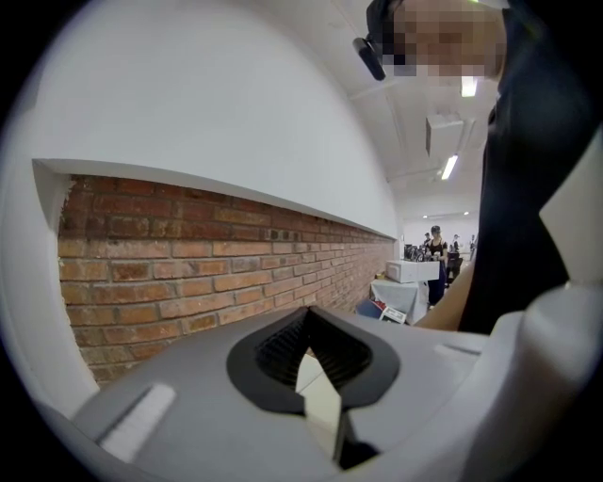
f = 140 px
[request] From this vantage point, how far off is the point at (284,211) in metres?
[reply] 0.65 meters
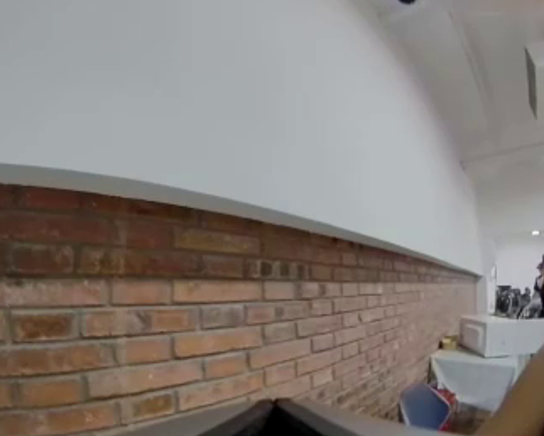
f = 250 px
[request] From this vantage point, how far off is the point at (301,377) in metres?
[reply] 0.66 meters
